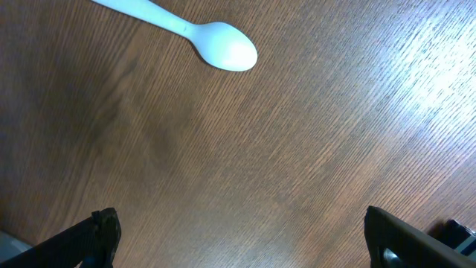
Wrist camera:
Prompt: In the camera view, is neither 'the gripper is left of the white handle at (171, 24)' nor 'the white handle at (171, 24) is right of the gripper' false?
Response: no

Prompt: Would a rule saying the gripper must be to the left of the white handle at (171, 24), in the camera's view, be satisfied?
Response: no

